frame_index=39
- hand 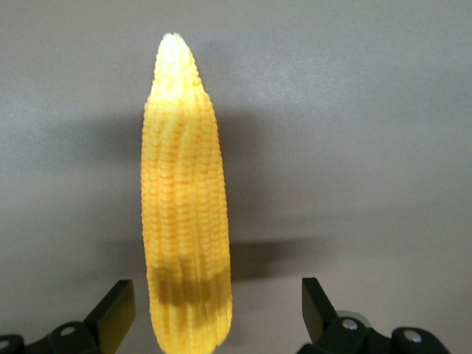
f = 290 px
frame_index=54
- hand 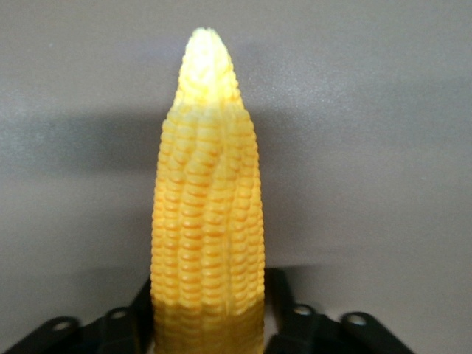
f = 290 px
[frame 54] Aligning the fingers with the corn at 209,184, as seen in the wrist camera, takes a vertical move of 6.5 cm up.
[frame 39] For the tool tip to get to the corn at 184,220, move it 1.7 cm left, 4.0 cm up and 1.4 cm back.
